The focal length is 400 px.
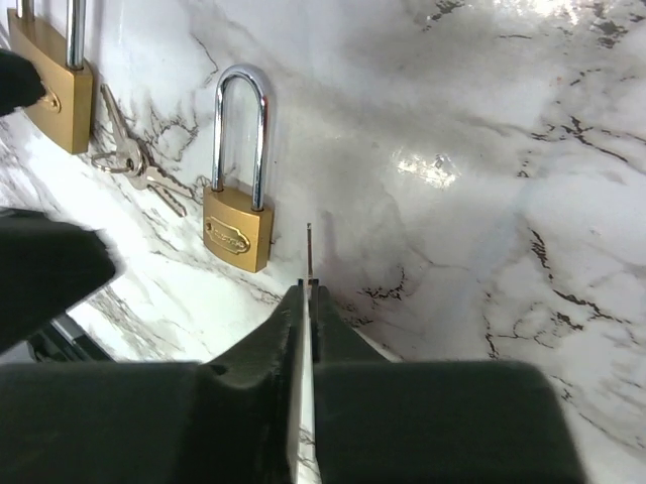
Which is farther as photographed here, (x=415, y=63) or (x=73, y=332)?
(x=73, y=332)

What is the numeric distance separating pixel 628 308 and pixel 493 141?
0.052 meters

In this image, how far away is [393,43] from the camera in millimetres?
104

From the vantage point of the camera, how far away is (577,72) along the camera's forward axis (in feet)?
0.277

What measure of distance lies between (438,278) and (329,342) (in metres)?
0.047

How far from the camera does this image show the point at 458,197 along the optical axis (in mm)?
109

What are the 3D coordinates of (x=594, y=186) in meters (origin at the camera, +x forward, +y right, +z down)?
(0.090, 0.062, -0.013)

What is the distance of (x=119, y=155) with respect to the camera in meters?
0.197

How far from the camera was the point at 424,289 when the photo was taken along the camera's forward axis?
0.126 metres

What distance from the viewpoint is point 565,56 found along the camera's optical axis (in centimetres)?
8.5

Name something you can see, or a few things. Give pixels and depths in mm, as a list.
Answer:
- key [309, 251]: 149 mm
- desk [454, 121]: 102 mm
- bigger padlock [61, 91]: 183 mm
- small padlock [239, 230]: 151 mm

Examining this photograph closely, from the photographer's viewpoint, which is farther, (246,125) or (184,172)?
(184,172)

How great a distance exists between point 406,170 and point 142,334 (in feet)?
0.734

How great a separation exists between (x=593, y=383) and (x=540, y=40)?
89 mm

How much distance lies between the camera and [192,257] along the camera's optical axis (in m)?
0.196

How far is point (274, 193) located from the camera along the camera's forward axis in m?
0.148

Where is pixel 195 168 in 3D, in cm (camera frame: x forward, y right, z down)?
(17.0, -5.6, -3.2)

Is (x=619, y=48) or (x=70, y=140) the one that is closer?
(x=619, y=48)
